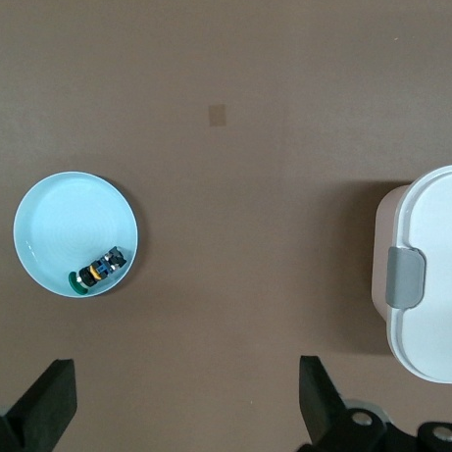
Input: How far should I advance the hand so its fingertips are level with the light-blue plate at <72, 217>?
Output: ~0.401 m.
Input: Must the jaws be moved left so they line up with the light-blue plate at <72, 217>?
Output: Yep.
